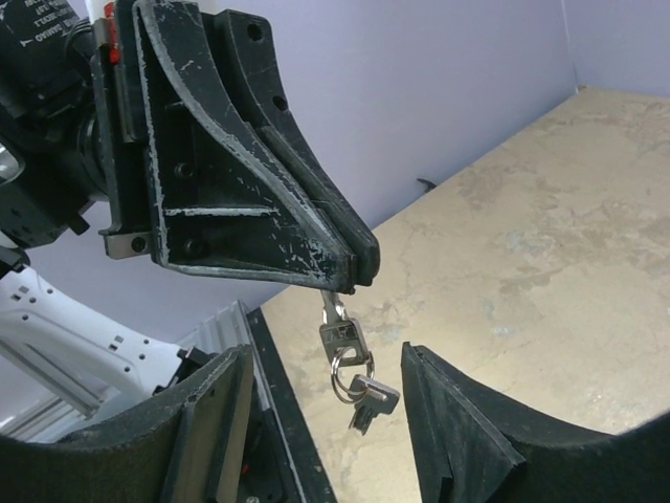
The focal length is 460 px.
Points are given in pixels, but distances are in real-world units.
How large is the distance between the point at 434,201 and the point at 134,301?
0.524m

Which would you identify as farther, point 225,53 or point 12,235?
point 12,235

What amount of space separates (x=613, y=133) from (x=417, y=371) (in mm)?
717

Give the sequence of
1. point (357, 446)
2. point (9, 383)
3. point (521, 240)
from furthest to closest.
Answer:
1. point (9, 383)
2. point (521, 240)
3. point (357, 446)

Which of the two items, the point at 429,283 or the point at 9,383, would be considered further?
the point at 9,383

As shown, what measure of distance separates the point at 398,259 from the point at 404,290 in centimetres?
7.2

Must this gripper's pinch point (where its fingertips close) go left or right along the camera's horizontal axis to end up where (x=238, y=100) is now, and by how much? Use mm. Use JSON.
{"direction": "left", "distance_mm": 35}

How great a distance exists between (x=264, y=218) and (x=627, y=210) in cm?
55.8

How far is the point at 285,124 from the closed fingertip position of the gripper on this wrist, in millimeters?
82

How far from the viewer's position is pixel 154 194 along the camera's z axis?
6.82 inches

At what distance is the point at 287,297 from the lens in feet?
2.484

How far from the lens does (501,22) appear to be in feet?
2.449

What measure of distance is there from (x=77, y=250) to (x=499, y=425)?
73.5 cm

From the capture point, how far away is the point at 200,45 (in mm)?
165

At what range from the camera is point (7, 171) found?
25.9cm

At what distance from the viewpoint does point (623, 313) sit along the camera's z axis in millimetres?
461

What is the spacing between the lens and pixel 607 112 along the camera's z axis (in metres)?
0.725

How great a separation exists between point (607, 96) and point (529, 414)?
84.8cm

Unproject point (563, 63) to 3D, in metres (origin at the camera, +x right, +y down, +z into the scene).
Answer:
(0.412, -0.339, 0.819)

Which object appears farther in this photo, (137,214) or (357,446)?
(357,446)

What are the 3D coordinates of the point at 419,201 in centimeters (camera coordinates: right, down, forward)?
(14.5, -8.5, 78.5)

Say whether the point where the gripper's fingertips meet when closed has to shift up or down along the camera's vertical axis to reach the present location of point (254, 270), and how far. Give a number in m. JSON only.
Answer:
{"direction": "up", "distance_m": 0.021}

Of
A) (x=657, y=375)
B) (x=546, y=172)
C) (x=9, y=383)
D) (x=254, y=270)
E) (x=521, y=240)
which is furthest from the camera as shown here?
(x=9, y=383)

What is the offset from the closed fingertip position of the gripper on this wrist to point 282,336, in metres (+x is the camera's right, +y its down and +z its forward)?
(-0.078, 0.101, 0.537)

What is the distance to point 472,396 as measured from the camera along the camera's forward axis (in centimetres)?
9.0

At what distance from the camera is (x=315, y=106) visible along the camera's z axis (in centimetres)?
70.3

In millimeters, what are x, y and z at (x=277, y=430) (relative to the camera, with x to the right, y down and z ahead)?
(-70, 220, 556)
